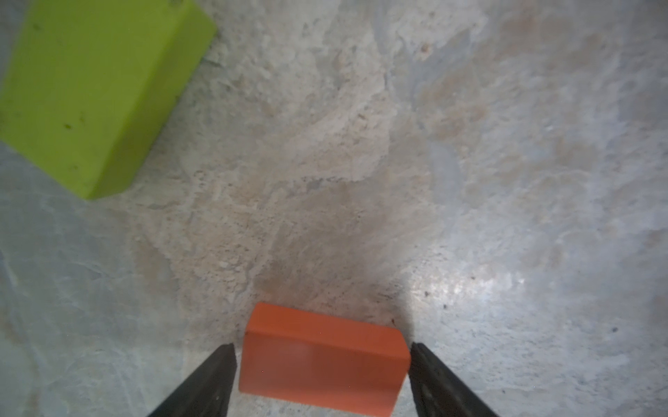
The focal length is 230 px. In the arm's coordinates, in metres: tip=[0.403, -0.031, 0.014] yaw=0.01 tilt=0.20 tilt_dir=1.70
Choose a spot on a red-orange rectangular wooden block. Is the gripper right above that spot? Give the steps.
Red-orange rectangular wooden block: at (322, 360)
Going straight down, the gripper lands at: (320, 357)
Error right in the picture ≈ 0.001 m
Error up in the picture ≈ 0.008 m
Picture right, in the arm's axes = (cos(yaw), sin(yaw)) = (cos(0.01), sin(0.01)) = (1.000, 0.010)
Picture up, in the arm's axes = (-sin(yaw), cos(yaw)) = (-0.010, 1.000)
Move = error right · picture right + error up · picture up = 0.001 · (1.000, 0.010) + 0.008 · (-0.010, 1.000) = (0.001, 0.008) m
New position = tip + move = (0.403, -0.031) + (0.001, 0.008) = (0.404, -0.023) m
Distance to move = √(0.001² + 0.008²) = 0.008 m
Lined up (within 0.02 m)? 0.008 < 0.02, so yes
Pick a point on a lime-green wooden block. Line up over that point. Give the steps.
Lime-green wooden block: at (91, 91)
Going straight down, the gripper lands at: (320, 357)
Error right in the picture ≈ -0.059 m
Error up in the picture ≈ 0.089 m
Picture right, in the arm's axes = (cos(yaw), sin(yaw)) = (cos(0.01), sin(0.01)) = (1.000, 0.010)
Picture up, in the arm's axes = (-sin(yaw), cos(yaw)) = (-0.010, 1.000)
Move = error right · picture right + error up · picture up = -0.059 · (1.000, 0.010) + 0.089 · (-0.010, 1.000) = (-0.060, 0.088) m
New position = tip + move = (0.403, -0.031) + (-0.060, 0.088) = (0.343, 0.057) m
Distance to move = √((-0.060)² + 0.088²) = 0.107 m
Lined up before moving (within 0.02 m)? 0.107 ≥ 0.02, so no
